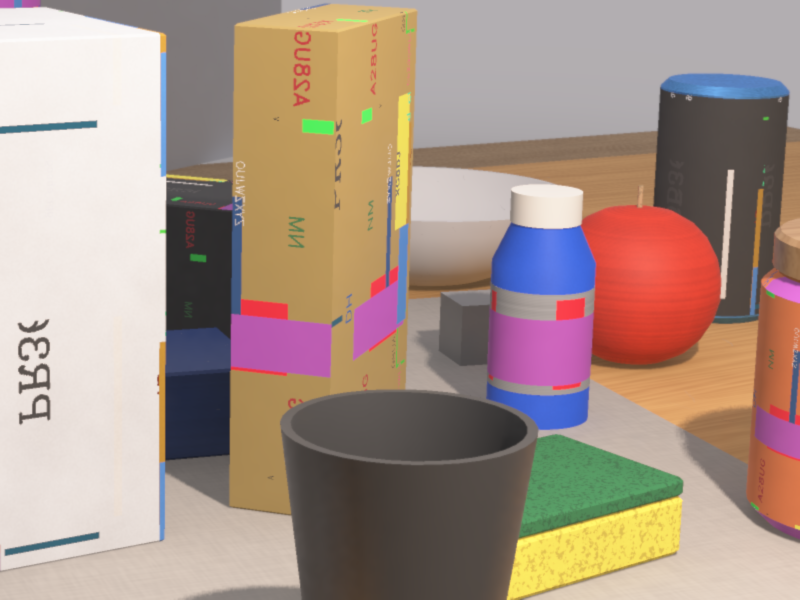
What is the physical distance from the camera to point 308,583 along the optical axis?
22.47 inches

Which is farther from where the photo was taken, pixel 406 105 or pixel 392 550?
pixel 406 105

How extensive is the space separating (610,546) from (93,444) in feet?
0.582

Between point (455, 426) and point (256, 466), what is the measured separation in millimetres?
153

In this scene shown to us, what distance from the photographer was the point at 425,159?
19.875 feet

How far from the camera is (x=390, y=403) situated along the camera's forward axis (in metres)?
0.608

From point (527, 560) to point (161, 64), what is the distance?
202 millimetres

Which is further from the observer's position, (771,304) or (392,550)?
(771,304)

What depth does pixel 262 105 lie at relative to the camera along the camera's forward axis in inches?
27.95

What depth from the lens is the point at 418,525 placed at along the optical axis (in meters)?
0.547

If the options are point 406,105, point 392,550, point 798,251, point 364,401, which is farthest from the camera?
point 406,105

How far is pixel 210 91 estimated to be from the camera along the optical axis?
586.0 centimetres

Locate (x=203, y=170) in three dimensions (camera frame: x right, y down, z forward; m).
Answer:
(-0.554, -0.365, 5.762)

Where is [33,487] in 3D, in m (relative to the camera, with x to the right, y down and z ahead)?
(-0.121, 0.062, 0.678)

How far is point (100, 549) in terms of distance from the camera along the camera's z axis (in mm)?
697

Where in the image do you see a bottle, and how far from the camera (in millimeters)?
(542,309), 842 millimeters

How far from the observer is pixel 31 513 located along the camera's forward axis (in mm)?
680

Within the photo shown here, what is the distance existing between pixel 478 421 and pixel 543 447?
14.0 cm
